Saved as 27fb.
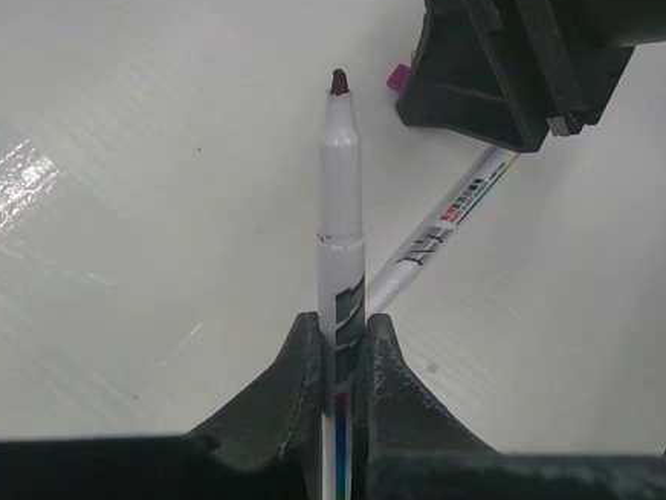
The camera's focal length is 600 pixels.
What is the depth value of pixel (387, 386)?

10.1 cm

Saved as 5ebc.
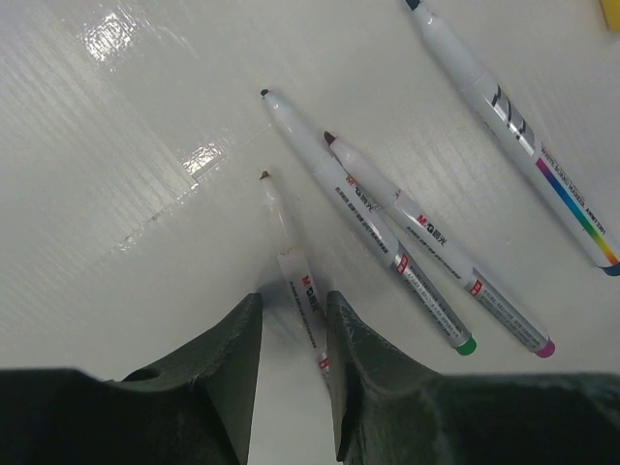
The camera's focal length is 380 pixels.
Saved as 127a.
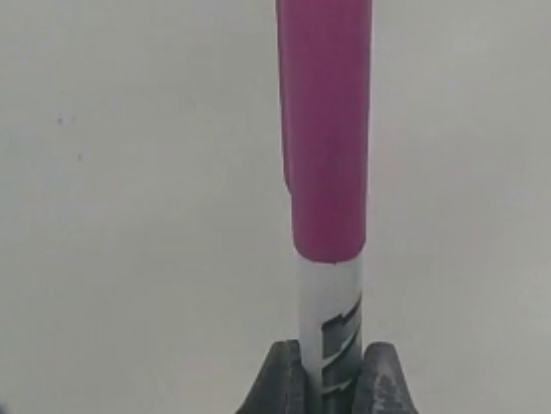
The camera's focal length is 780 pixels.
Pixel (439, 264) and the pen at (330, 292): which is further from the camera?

pixel (439, 264)

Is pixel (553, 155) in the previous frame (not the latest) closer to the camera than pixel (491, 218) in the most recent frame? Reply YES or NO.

YES

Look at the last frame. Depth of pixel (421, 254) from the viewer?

31.5 cm

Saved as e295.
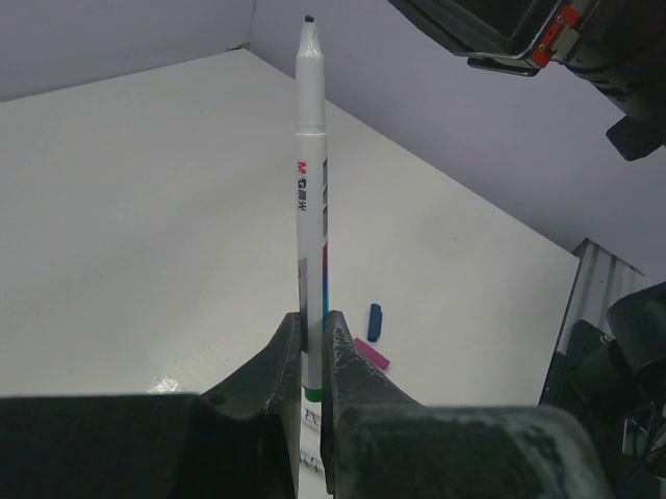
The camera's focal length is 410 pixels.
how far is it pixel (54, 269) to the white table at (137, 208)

10.5 cm

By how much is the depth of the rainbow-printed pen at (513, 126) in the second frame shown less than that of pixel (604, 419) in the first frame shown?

15.5 cm

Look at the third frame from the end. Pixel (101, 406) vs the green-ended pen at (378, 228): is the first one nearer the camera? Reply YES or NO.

YES

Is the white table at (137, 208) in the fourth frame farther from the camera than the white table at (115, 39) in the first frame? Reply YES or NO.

YES

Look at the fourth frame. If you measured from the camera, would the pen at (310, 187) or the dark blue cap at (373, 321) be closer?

the pen

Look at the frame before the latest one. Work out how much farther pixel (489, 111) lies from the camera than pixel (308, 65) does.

23.8 cm

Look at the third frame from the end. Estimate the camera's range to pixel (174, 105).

12.3 cm

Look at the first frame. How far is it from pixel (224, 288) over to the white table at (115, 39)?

11.3 cm

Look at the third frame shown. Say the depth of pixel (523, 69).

35.0 cm

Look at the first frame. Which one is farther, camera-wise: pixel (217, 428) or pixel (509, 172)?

pixel (509, 172)

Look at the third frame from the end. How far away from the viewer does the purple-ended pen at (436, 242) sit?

13.7 cm

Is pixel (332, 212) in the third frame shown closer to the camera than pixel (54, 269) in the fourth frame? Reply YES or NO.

YES

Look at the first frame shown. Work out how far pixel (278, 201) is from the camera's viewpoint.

25.5 cm

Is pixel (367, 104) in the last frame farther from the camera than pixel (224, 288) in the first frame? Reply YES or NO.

YES

